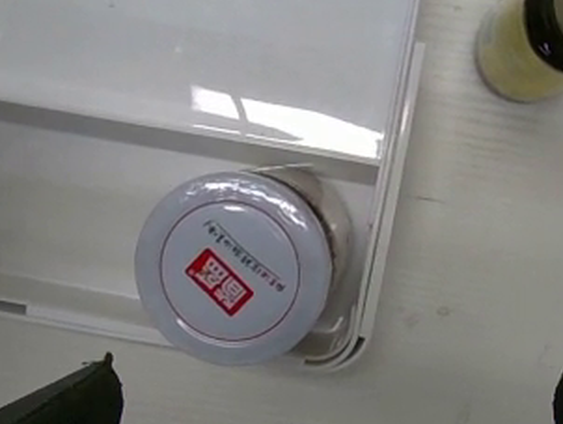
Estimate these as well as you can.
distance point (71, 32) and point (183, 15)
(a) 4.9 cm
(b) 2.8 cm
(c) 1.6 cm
a
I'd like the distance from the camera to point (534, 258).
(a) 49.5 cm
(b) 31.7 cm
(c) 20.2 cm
b
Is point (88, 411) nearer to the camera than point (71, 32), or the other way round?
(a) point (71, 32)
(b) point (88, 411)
b
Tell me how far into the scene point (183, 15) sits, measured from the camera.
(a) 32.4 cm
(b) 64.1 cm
a
